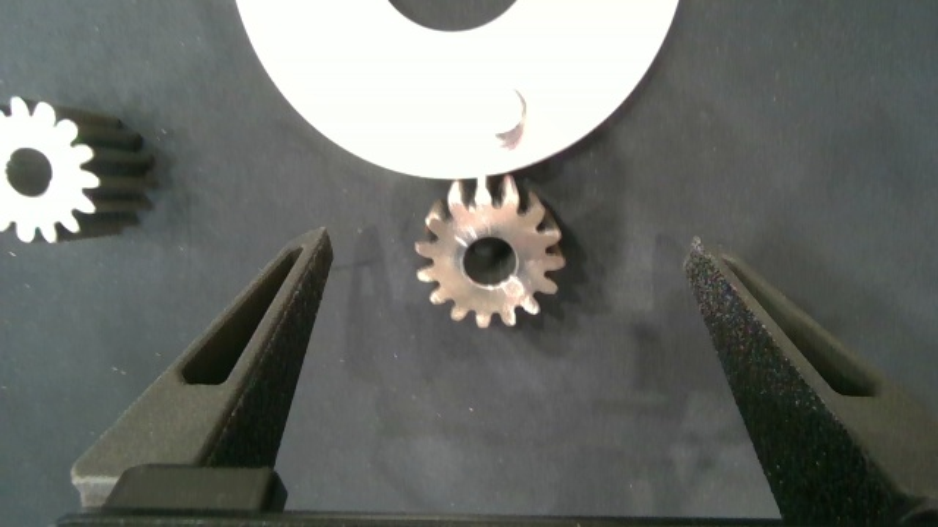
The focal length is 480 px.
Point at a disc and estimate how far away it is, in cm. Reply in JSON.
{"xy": [450, 104], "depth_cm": 14.4}
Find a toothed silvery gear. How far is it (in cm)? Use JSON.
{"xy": [76, 166], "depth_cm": 13.6}
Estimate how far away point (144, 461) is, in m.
0.064
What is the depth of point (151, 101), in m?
0.156
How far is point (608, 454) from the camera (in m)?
0.171
